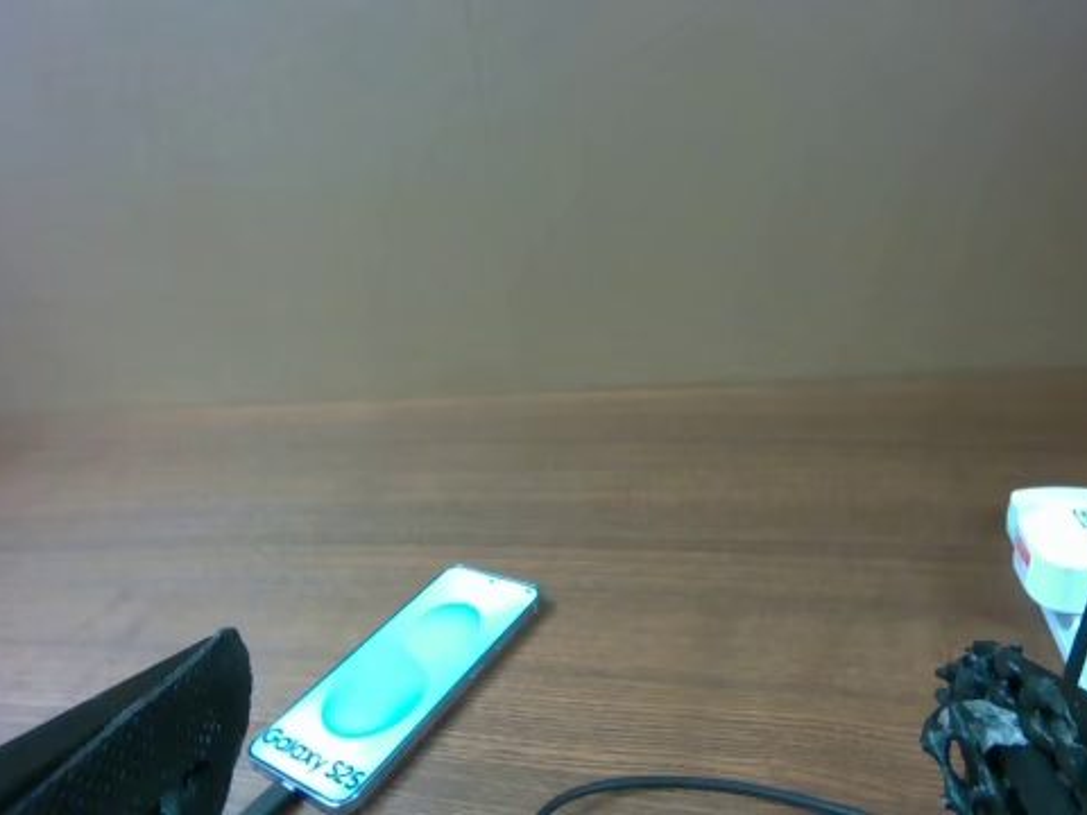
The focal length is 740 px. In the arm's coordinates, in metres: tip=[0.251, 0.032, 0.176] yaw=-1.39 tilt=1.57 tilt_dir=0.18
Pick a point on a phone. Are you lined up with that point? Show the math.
Phone: pixel (331, 748)
Spot straight below the gripper: below the picture
Gap right in the picture ≈ -0.142 m
Gap up in the picture ≈ 0.153 m
Picture right, in the arm's axes = (cos(yaw), sin(yaw)) = (cos(-1.39), sin(-1.39)) = (0.180, -0.984)
Picture up, in the arm's axes = (-sin(yaw), cos(yaw)) = (0.984, 0.180)
Move = gap right × picture right + gap up × picture up = -0.142 × (0.180, -0.984) + 0.153 × (0.984, 0.180) = (0.125, 0.167) m
Target = tip + move = (0.251, 0.032) + (0.125, 0.167) = (0.376, 0.199) m
Length of the move = √(0.125² + 0.167²) = 0.209 m
Lined up (within 0.02 m)? 0.209 ≥ 0.02, so no
